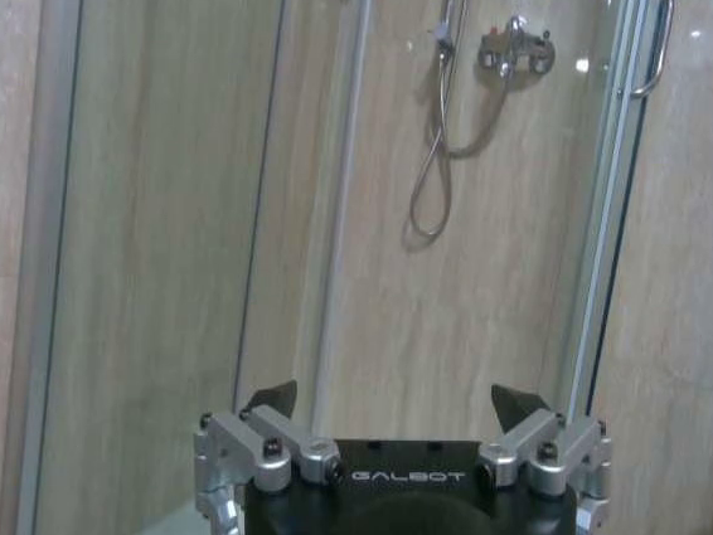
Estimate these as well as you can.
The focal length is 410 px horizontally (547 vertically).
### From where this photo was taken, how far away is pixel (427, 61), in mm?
1192

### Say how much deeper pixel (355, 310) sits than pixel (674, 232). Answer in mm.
291

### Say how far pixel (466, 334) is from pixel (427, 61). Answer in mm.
604

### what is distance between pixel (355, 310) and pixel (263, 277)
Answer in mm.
294

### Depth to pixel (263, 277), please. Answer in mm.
1145

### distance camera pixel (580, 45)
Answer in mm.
1055

